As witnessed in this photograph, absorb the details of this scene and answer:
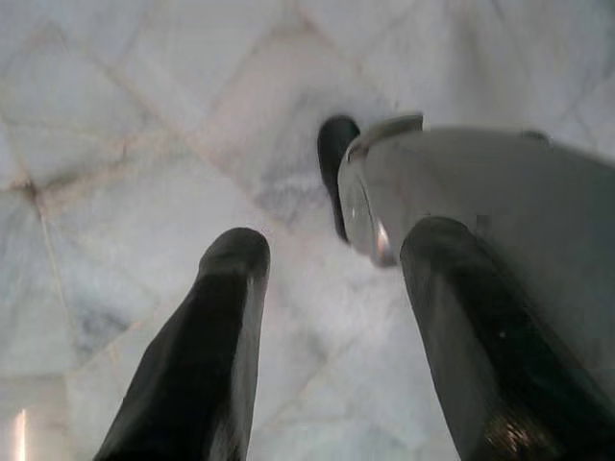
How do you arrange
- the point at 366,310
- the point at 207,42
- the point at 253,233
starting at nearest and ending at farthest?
the point at 253,233, the point at 207,42, the point at 366,310

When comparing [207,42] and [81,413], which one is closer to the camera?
[207,42]

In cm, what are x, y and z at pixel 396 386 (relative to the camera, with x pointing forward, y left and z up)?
(67.4, -15.3, -26.6)

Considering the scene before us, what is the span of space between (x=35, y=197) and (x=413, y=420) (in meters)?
0.726

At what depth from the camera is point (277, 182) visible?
58.6cm

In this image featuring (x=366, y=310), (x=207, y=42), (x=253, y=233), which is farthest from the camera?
(x=366, y=310)

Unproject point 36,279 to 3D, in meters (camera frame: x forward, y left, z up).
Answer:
(0.614, 0.433, -0.072)

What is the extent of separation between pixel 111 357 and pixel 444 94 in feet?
2.212

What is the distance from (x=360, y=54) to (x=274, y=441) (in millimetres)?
655

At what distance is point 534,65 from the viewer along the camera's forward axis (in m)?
0.560

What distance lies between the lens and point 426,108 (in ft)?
1.872

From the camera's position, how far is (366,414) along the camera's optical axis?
68.4 cm

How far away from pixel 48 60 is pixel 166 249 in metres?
0.311

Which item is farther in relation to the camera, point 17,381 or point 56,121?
point 17,381

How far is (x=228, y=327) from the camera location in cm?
6.3

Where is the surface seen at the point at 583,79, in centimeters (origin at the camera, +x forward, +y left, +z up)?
(56.6, -40.4, 22.8)

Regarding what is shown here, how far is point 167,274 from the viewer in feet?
2.022

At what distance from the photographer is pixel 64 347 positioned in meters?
0.641

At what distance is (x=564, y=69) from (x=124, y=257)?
2.366 feet

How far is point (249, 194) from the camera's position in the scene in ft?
1.932

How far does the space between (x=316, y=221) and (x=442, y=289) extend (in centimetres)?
52.6

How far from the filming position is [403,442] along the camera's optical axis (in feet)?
2.294
